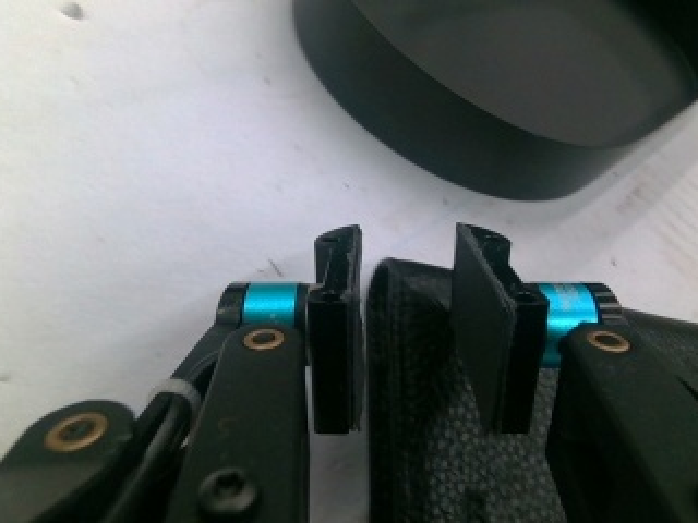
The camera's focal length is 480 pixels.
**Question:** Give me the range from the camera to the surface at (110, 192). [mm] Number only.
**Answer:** 119

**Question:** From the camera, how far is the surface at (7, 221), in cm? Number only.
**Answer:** 10.7

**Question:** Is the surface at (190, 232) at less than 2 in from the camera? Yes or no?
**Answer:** no

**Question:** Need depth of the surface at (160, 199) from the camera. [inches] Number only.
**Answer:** 4.8

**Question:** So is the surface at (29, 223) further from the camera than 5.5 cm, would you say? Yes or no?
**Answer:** yes

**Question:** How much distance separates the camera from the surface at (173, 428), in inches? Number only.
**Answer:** 2.4

